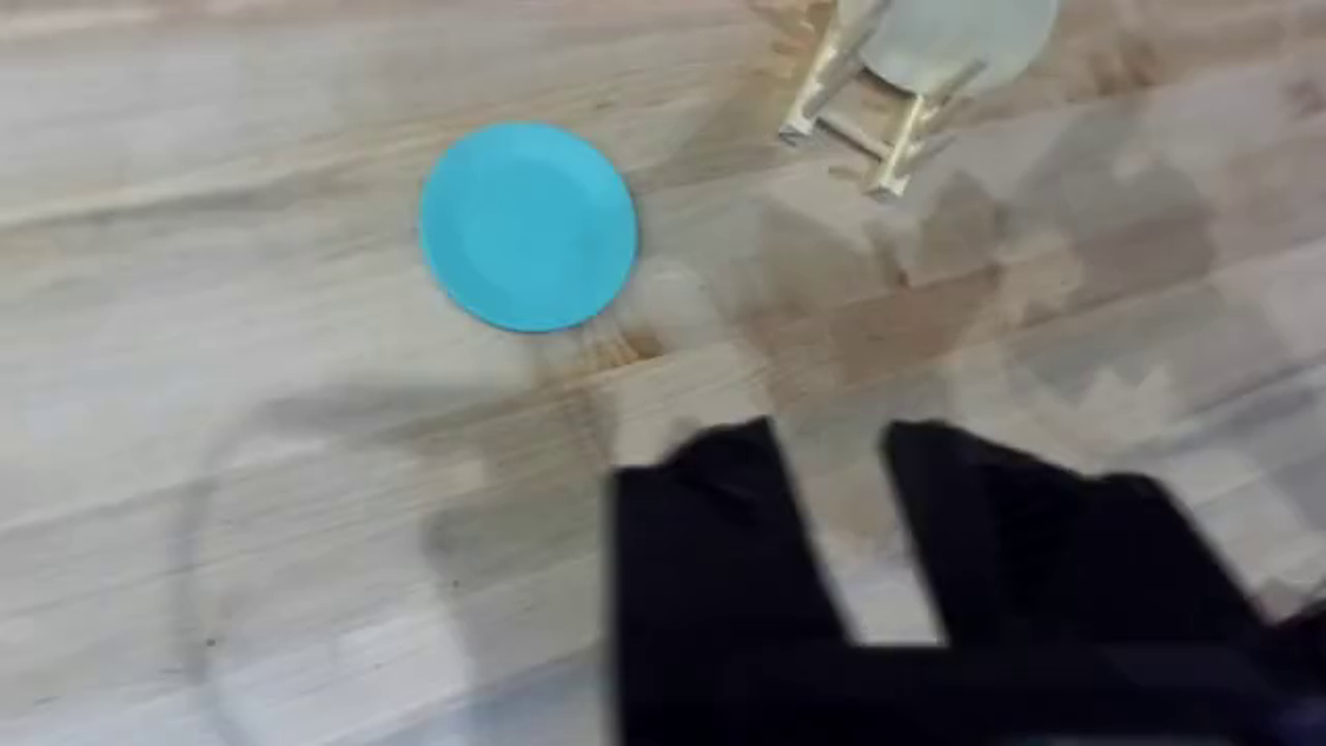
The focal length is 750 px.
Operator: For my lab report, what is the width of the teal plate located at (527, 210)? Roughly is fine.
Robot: 0.11 m or so.
